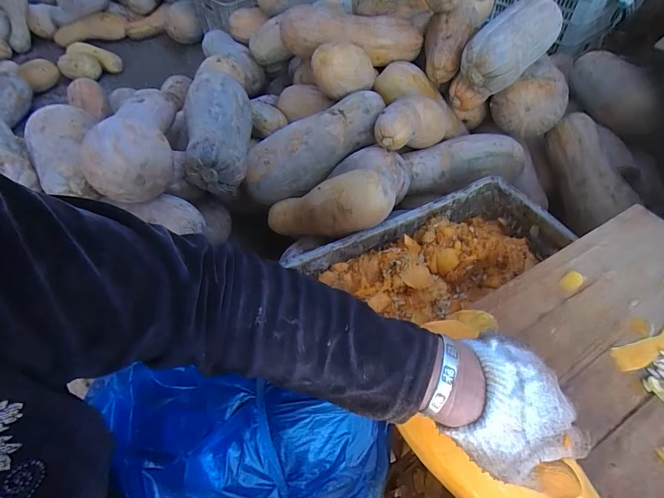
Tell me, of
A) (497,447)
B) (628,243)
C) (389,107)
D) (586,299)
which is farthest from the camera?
(389,107)

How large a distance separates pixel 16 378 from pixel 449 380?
26.6 centimetres

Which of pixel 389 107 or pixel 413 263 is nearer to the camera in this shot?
pixel 413 263

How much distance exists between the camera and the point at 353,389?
11.45 inches

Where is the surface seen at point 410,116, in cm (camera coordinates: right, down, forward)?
(17.2, -28.9, 78.1)

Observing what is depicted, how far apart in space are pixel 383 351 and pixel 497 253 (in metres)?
0.50

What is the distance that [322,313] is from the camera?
0.29 metres

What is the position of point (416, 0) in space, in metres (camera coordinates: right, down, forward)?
(0.228, -0.673, 0.971)

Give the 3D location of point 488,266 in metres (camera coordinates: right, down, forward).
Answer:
(0.296, 0.033, 0.678)

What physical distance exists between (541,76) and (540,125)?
0.12 meters

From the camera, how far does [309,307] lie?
289 millimetres

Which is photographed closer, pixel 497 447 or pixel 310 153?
pixel 497 447

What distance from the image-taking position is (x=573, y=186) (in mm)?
933

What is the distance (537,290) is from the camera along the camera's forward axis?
50.4 cm

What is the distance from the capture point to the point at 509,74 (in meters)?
0.85

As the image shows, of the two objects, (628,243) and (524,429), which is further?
(628,243)

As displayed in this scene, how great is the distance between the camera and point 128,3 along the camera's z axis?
207.0 centimetres

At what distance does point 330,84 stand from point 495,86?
1.386 feet

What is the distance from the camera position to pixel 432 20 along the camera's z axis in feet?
3.35

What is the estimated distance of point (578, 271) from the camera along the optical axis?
0.52 metres

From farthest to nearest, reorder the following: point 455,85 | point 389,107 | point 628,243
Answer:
point 455,85 → point 389,107 → point 628,243

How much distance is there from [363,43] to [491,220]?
0.63 m

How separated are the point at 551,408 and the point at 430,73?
0.95 m
